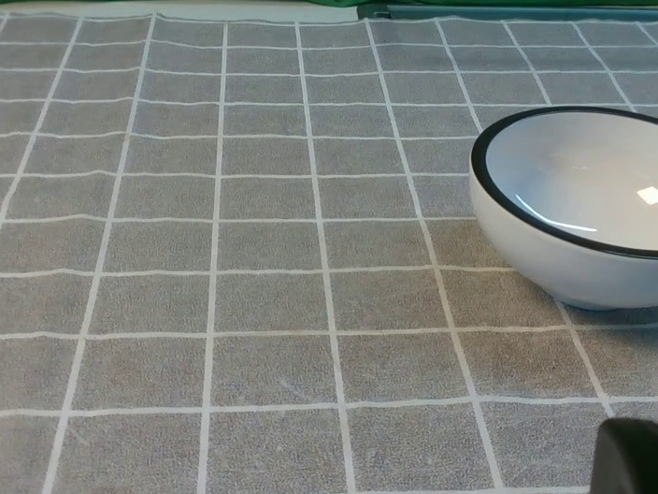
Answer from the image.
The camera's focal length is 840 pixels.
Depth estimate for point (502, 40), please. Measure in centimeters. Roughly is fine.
Roughly 56 centimeters
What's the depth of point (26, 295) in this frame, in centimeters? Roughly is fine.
Roughly 34 centimeters
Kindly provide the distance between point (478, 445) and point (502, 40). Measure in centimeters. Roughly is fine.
Roughly 35 centimeters
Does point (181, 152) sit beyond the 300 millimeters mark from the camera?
Yes
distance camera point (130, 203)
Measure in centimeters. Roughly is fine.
Roughly 40 centimeters
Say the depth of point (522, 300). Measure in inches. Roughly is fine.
Roughly 14 inches
